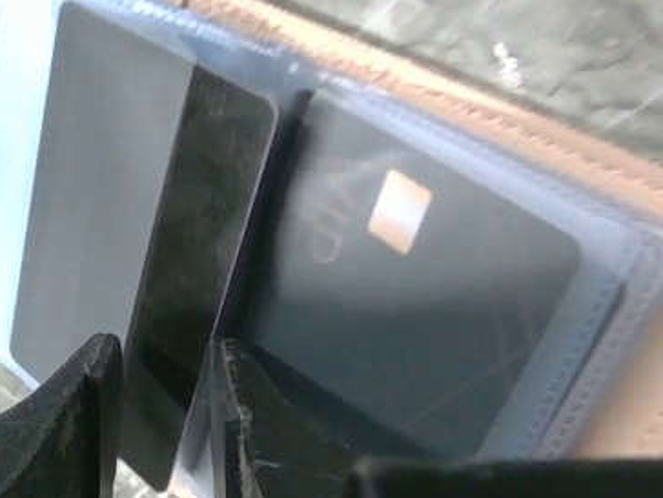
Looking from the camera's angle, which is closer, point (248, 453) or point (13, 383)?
point (248, 453)

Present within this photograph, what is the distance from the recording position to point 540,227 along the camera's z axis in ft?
0.374

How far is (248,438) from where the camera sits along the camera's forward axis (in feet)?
0.302

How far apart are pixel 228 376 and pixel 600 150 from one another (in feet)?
0.204

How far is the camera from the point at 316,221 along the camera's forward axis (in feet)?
0.431

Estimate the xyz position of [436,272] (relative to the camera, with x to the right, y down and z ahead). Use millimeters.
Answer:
(15, 4, 123)

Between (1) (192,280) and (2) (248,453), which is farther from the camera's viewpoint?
(1) (192,280)

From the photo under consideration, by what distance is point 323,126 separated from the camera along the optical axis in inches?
5.04

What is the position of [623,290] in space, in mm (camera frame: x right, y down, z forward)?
(37, 6, 111)

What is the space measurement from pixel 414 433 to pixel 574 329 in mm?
31

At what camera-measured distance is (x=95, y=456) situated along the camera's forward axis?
11.3 cm

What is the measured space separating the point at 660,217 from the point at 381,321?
42 mm

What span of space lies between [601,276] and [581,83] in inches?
1.10

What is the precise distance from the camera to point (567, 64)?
0.391ft

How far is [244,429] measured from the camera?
95 mm

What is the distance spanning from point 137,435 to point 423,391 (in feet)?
0.215

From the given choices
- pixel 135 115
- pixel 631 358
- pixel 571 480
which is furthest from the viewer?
pixel 135 115

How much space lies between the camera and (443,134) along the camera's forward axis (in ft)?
0.398

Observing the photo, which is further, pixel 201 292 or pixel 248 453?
pixel 201 292

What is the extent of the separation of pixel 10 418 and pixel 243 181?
0.182 feet

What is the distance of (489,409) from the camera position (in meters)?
0.123

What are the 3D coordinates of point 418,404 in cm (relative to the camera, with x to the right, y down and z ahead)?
(1.3, 2.4, 12.8)

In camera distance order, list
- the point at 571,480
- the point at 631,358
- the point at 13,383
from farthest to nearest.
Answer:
the point at 13,383 → the point at 631,358 → the point at 571,480
